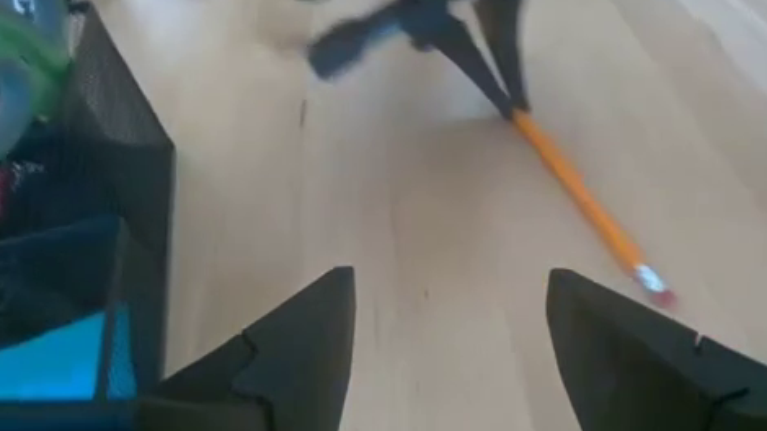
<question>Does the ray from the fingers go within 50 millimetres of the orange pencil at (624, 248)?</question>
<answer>No.</answer>
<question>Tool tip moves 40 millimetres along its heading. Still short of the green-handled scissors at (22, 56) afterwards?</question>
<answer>Yes.</answer>
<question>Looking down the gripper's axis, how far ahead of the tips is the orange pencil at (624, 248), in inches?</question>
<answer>5.2 inches.</answer>
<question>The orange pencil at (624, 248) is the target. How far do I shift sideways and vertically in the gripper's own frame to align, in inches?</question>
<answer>3.6 inches right, then 1.9 inches down.</answer>
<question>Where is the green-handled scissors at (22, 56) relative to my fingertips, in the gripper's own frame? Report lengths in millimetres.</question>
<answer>146 millimetres left, then 42 millimetres up, then 96 millimetres forward.</answer>
